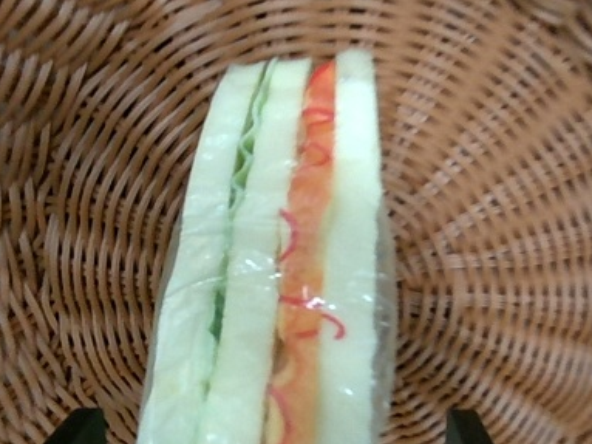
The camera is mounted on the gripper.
> Check: pixel (302,115) nearer than 0.3 metres to camera? Reply YES or NO.
YES
> What's the range from the camera to the basket seen at (585,161)?
0.194 metres
> how much farther is pixel (149,161) compared to the sandwich seen at (275,313)
0.078 metres
> What is the direct line distance between pixel (345,56) and pixel (316,259)?
0.068 metres
